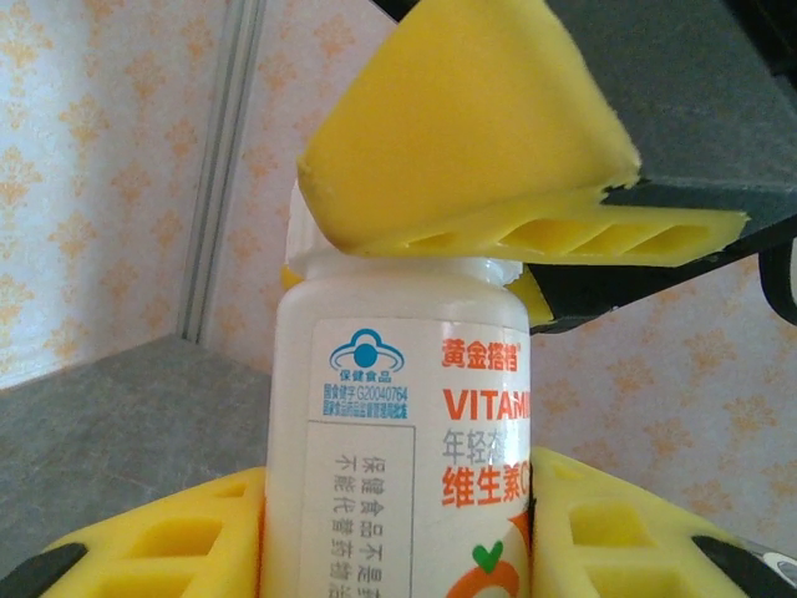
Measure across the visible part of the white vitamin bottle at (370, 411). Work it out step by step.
True span ≈ 4.0 cm
Edges: (272, 411), (529, 411)
Span in the image = 529 − 272 = 257 px
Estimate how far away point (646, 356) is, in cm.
61.2
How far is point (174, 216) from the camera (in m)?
0.68
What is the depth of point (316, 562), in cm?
6.5
